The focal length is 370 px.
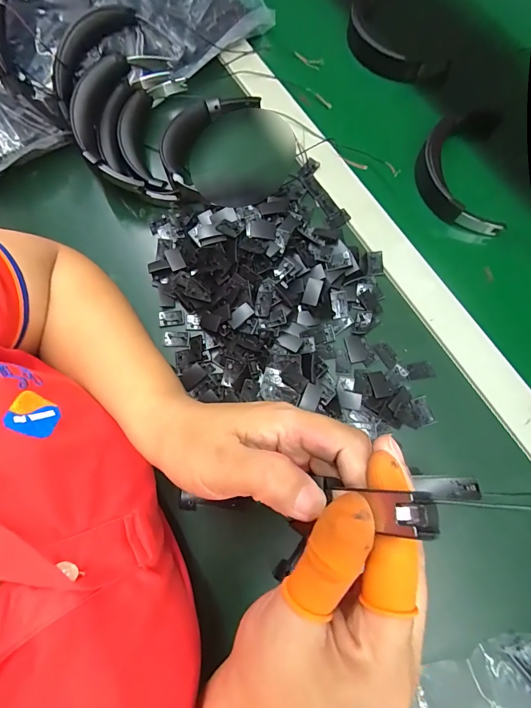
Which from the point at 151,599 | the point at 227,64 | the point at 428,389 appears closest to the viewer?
the point at 151,599

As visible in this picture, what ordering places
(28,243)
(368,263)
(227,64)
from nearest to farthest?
(28,243), (368,263), (227,64)

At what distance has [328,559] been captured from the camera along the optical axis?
147mm

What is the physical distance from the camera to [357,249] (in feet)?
1.263

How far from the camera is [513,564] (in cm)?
30.4

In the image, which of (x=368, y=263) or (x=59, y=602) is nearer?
(x=59, y=602)

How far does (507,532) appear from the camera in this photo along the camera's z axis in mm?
309

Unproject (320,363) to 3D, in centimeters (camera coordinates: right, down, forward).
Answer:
(5.1, 0.9, 34.5)

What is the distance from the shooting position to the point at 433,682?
0.286 metres

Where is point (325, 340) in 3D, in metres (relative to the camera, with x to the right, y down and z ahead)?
(0.058, -0.013, 0.360)

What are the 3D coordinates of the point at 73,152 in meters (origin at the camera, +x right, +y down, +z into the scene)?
(-0.220, -0.231, 0.427)

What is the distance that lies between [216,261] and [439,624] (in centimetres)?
36.5

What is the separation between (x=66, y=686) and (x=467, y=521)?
300 mm

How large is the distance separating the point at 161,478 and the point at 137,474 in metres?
0.102

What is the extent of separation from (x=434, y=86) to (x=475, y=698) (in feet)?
2.017

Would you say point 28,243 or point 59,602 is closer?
point 59,602

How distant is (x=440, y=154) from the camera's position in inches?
15.79

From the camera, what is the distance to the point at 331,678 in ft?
0.467

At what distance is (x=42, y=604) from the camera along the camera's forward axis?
16.6 centimetres

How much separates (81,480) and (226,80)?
472mm

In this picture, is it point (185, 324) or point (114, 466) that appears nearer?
point (114, 466)

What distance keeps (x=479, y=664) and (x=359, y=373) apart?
24.1cm

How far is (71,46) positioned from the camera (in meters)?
0.364
